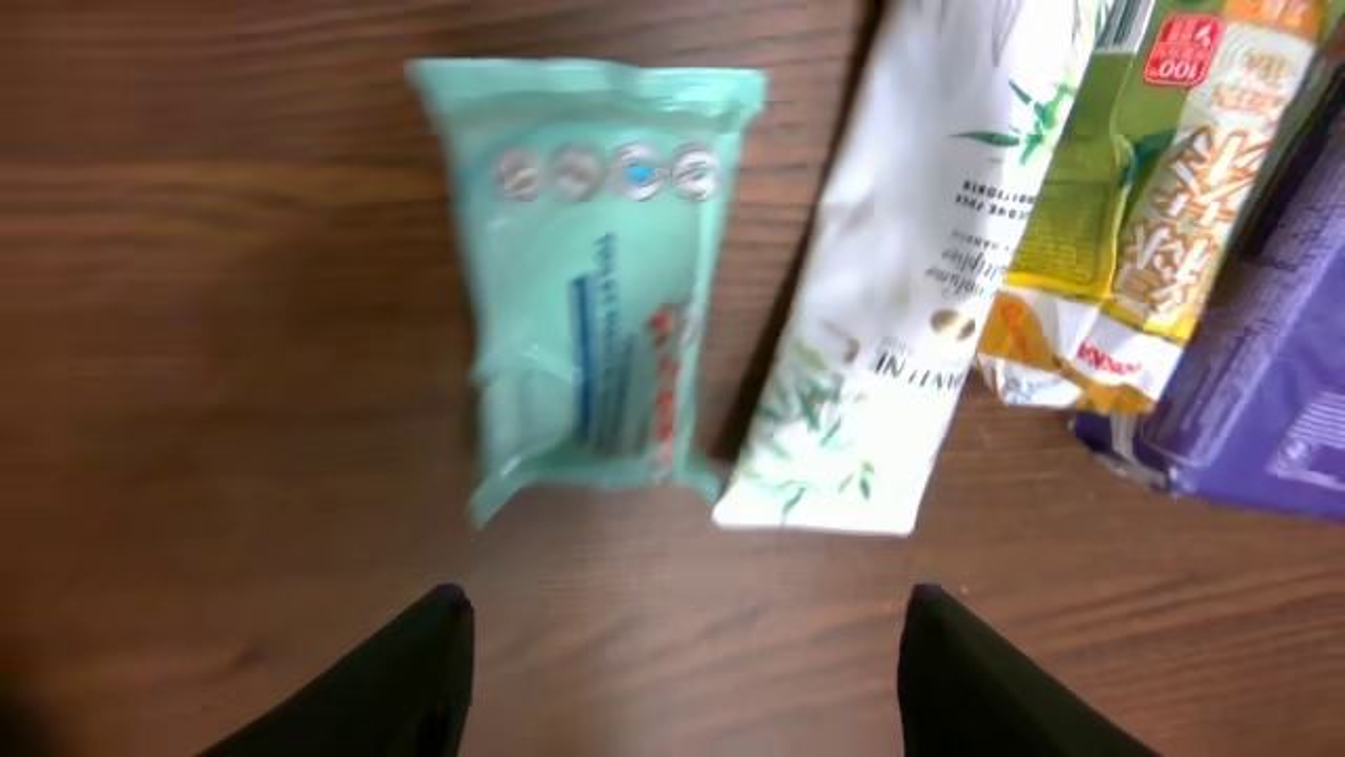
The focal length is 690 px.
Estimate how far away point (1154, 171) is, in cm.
16.9
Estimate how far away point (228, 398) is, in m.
0.21
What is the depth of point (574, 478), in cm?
20.6
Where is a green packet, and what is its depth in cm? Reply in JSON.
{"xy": [591, 144], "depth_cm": 17.4}
